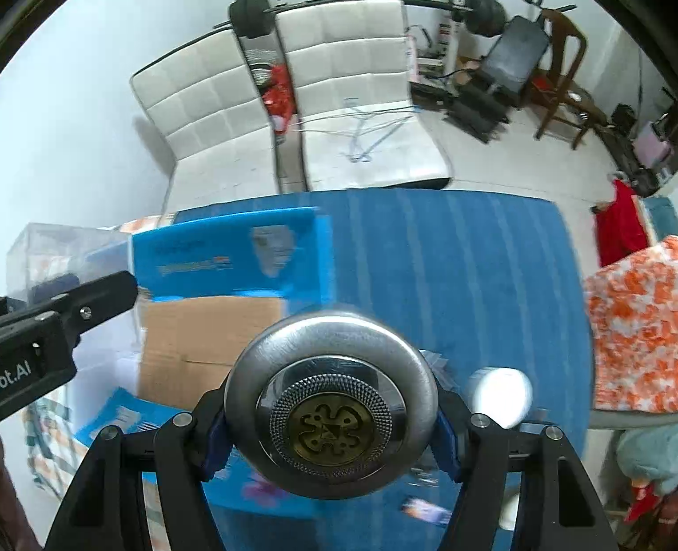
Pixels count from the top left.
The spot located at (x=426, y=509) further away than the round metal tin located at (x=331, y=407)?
Yes.
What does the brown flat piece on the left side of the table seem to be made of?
It seems to be made of cardboard.
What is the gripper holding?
A round, silver-colored metal object
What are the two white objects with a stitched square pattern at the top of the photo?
They are padded chairs.
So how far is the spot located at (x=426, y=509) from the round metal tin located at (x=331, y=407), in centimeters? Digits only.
30.2
